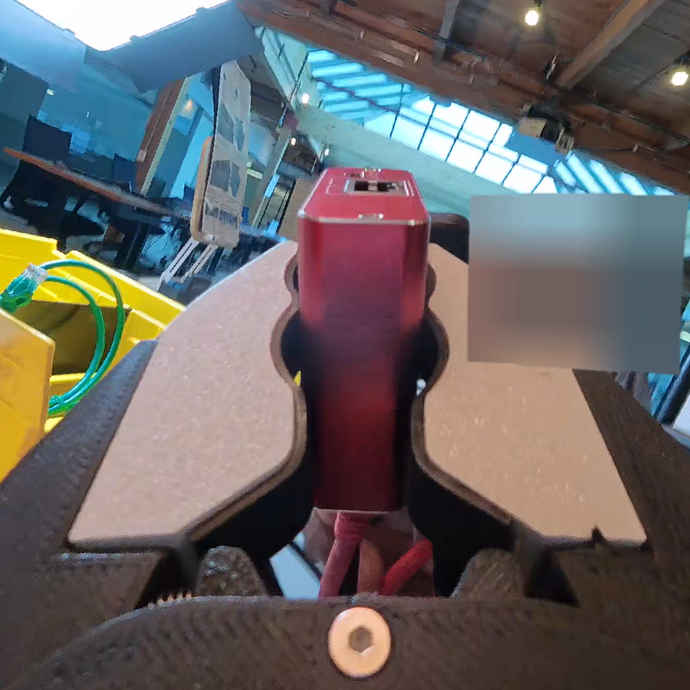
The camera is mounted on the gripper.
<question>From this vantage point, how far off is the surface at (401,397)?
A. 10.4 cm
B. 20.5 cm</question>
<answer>A</answer>
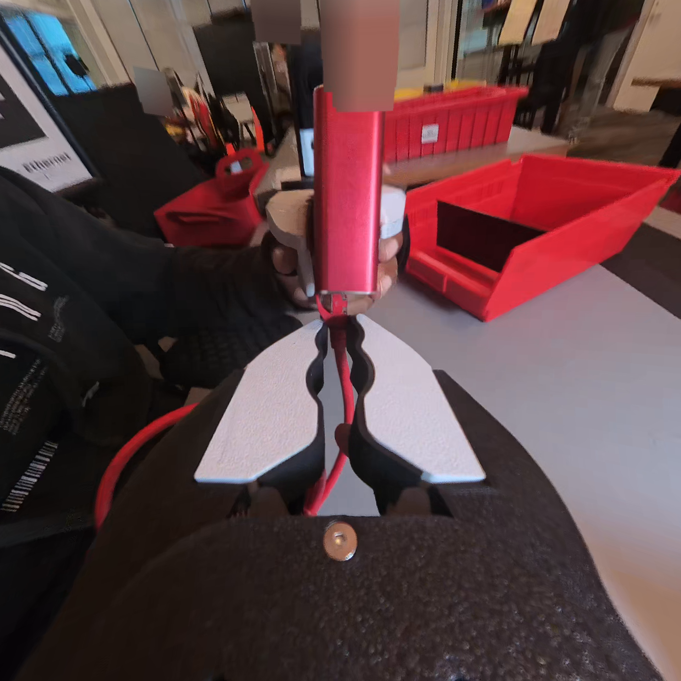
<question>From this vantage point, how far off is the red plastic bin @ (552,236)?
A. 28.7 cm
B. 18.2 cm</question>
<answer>A</answer>
